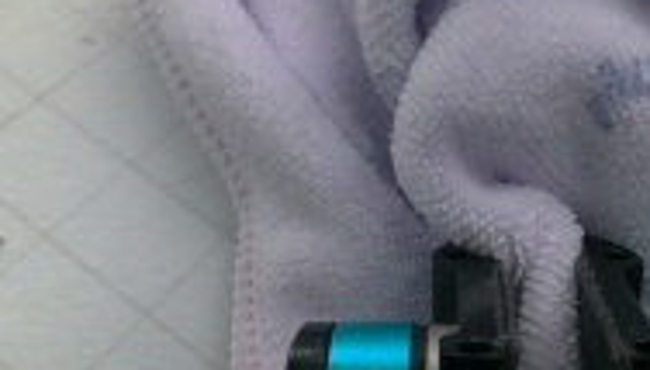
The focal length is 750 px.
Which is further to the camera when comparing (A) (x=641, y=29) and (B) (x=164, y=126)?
(B) (x=164, y=126)

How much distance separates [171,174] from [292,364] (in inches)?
2.66

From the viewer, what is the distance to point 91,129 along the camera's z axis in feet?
0.496

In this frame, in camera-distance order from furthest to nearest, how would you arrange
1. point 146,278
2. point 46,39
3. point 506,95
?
point 46,39 > point 146,278 > point 506,95

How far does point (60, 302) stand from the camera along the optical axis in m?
0.130

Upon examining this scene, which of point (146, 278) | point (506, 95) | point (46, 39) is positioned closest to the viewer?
point (506, 95)

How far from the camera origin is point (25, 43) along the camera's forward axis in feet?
0.536

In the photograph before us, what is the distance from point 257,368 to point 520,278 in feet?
0.128

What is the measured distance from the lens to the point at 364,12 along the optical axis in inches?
4.48

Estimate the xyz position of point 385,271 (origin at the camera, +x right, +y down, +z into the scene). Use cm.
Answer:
(0.9, 1.2, 10.7)

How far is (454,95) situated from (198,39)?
48mm

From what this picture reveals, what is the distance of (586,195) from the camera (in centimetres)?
9.7

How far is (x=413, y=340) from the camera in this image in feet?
0.278

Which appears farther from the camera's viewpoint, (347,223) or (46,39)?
(46,39)

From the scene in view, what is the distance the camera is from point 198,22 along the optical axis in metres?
0.129

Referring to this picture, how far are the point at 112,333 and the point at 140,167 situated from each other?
0.108 ft

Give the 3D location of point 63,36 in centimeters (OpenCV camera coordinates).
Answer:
(-5.1, -2.9, 16.4)

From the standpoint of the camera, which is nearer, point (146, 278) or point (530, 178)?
point (530, 178)

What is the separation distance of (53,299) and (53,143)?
3.2cm

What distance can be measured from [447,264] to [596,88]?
3.0 centimetres

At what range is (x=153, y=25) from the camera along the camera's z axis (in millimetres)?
135

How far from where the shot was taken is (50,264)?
5.30 inches

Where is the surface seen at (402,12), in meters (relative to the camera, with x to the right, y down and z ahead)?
(0.011, -0.024, 0.109)
